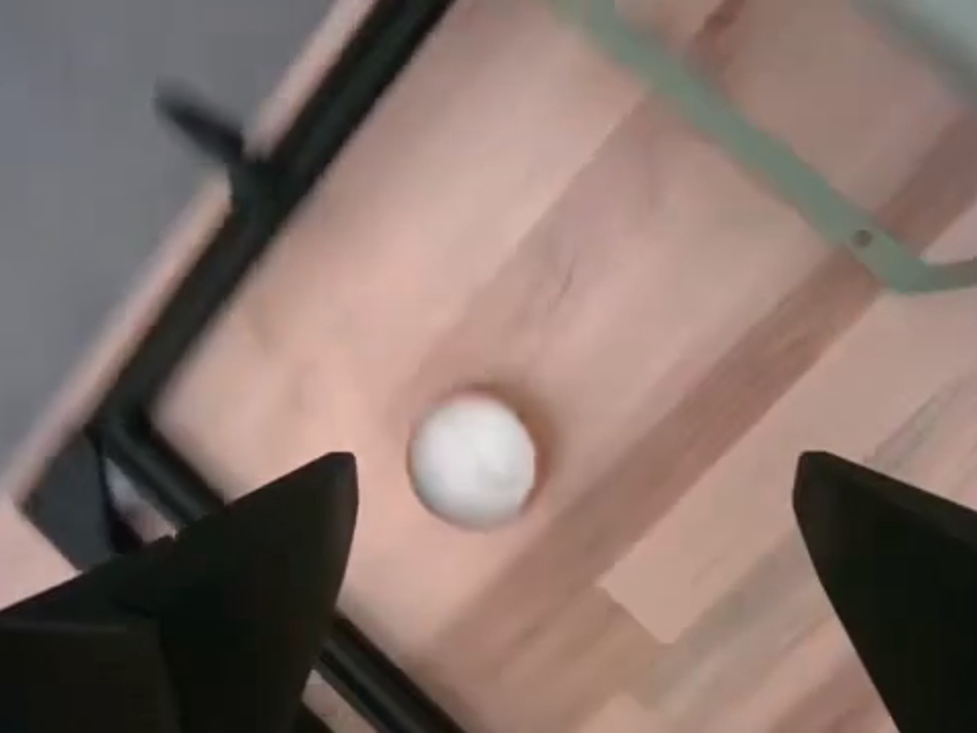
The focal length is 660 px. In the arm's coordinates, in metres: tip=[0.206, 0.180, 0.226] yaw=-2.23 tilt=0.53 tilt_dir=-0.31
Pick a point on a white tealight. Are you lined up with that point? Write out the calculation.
White tealight: pixel (473, 457)
Going straight down, the gripper lands at: (632, 475)
Gap right in the picture ~ -0.066 m
Gap up in the picture ~ 0.008 m
Picture right, in the arm's axes = (cos(yaw), sin(yaw)) = (cos(-2.23), sin(-2.23)) = (-0.612, -0.790)
Picture up, in the arm's axes = (-sin(yaw), cos(yaw)) = (0.790, -0.612)
Move = gap right * picture right + gap up * picture up = -0.066 * (-0.612, -0.790) + 0.008 * (0.790, -0.612) = (0.047, 0.047) m
New position = tip + move = (0.206, 0.180) + (0.047, 0.047) = (0.253, 0.227) m
Distance to move = sqrt(0.047**2 + 0.047**2) = 0.066 m
Lined up (within 0.02 m)? 0.066 >= 0.02, so no
